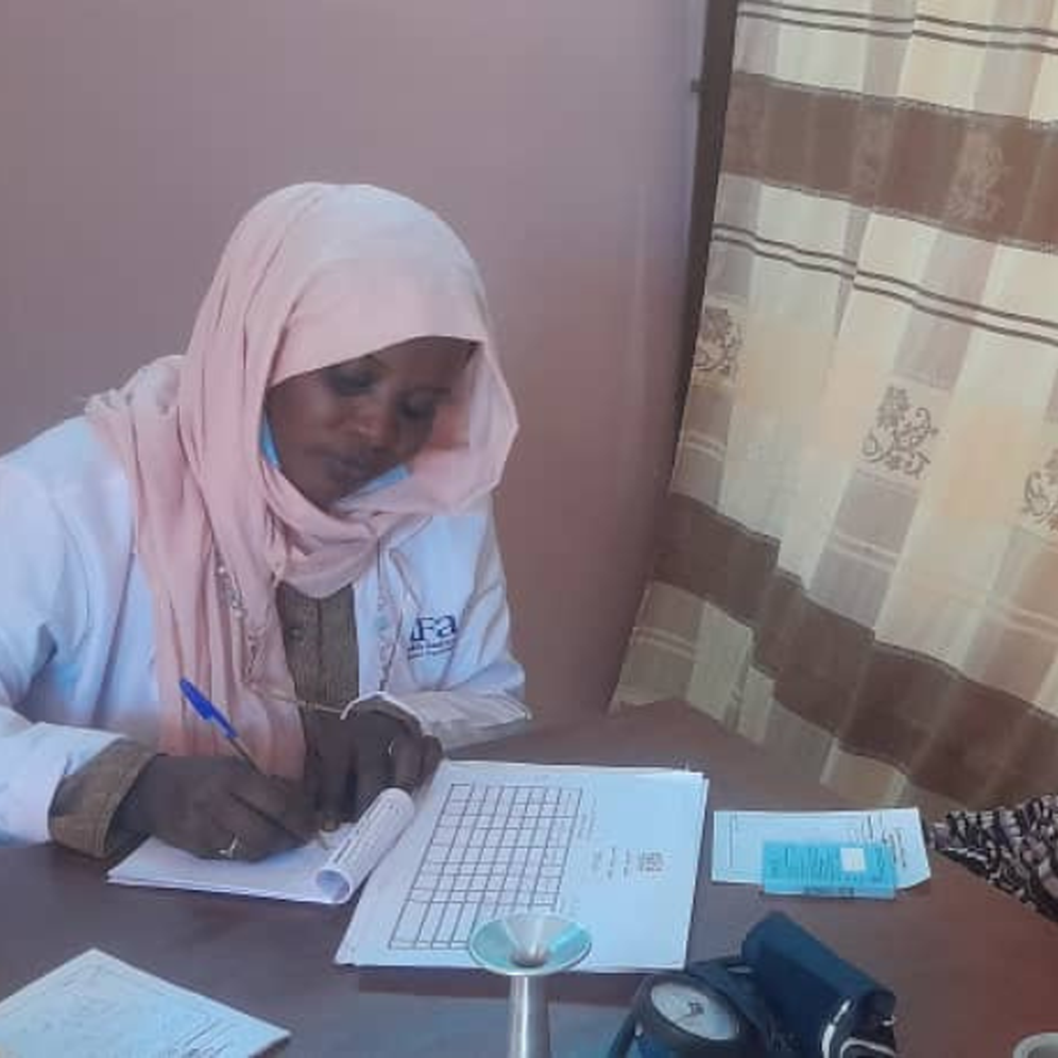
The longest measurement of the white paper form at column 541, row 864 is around 0.26m.
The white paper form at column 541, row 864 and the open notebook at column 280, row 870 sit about 0.20m from each other.
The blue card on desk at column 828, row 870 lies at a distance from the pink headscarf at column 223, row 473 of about 0.65m.
